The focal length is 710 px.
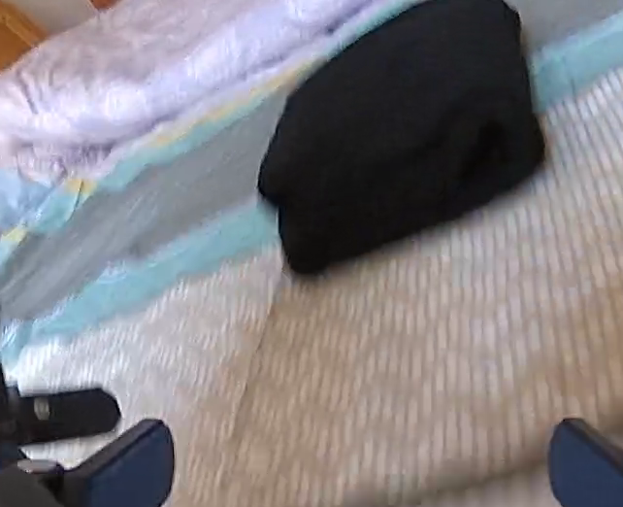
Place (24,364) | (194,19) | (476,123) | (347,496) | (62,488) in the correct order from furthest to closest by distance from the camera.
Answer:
(194,19) > (24,364) > (476,123) > (347,496) > (62,488)

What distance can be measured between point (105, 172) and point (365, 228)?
70.8 cm

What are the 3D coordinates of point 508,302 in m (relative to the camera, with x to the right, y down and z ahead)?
(0.094, 0.024, 0.341)

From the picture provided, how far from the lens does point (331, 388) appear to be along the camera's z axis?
375 mm

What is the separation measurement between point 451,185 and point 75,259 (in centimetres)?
53.6

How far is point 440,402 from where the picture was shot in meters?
0.32

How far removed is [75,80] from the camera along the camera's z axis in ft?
4.09

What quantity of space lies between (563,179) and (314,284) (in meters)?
0.17

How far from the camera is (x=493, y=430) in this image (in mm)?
285

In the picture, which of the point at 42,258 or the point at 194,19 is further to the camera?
the point at 194,19

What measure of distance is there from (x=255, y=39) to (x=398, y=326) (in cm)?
75.9

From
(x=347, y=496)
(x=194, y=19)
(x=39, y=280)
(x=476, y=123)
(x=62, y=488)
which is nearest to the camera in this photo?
(x=62, y=488)

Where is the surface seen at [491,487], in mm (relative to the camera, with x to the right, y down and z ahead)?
(68, 90, 263)

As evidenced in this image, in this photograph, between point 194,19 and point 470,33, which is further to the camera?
point 194,19

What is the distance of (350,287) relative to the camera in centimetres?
43.6

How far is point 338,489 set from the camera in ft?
1.03

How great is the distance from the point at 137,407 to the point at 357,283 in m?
0.18

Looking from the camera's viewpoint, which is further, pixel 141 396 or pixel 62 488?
pixel 141 396

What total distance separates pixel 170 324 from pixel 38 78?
36.87 inches

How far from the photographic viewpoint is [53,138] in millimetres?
1250

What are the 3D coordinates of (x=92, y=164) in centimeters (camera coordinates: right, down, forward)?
(-36.8, -14.9, 117.8)

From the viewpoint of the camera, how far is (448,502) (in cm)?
27.0

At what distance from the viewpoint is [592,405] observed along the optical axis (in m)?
0.26
